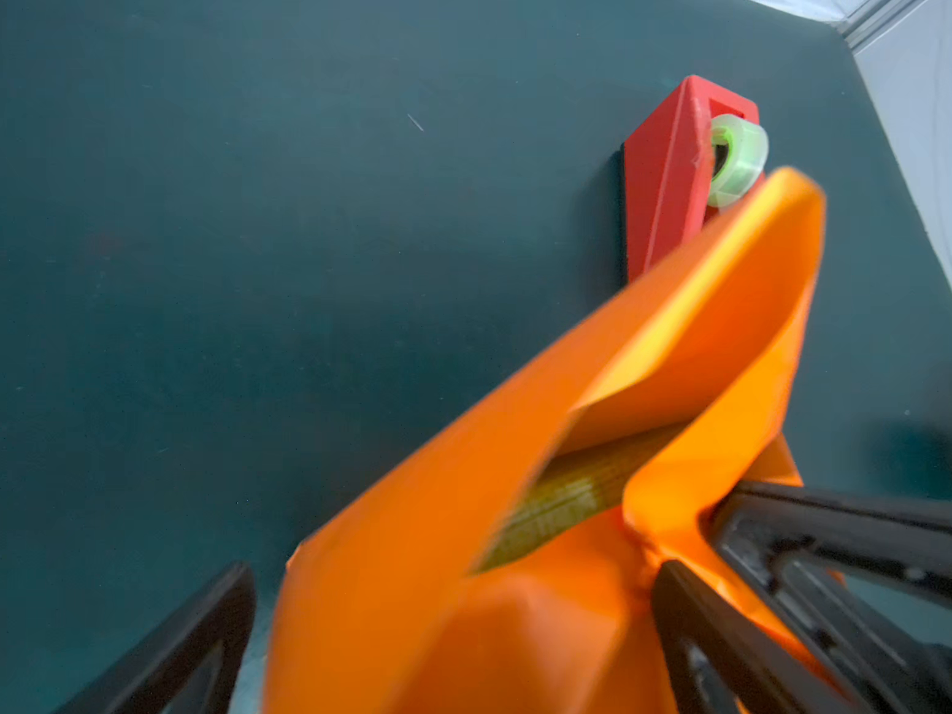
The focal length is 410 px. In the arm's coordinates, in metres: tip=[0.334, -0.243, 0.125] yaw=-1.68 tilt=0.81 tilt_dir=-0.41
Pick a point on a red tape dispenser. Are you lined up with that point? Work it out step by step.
Red tape dispenser: at (665, 191)
Spot straight below the gripper: (371, 541)
Gap right in the image ≈ 0.173 m
Gap up in the image ≈ 0.195 m
Image right, in the arm's axes = (cos(yaw), sin(yaw)) = (cos(-1.68), sin(-1.68)) = (-0.109, -0.994)
Image up, in the arm's axes = (-sin(yaw), cos(yaw)) = (0.994, -0.109)
Move = gap right * image right + gap up * image up = 0.173 * (-0.109, -0.994) + 0.195 * (0.994, -0.109) = (0.175, -0.193) m
New position = tip + move = (0.334, -0.243) + (0.175, -0.193) = (0.509, -0.436) m
Distance to move = sqrt(0.175^2 + (-0.193)^2) = 0.261 m
Lined up (within 0.02 m)? 0.261 >= 0.02, so no
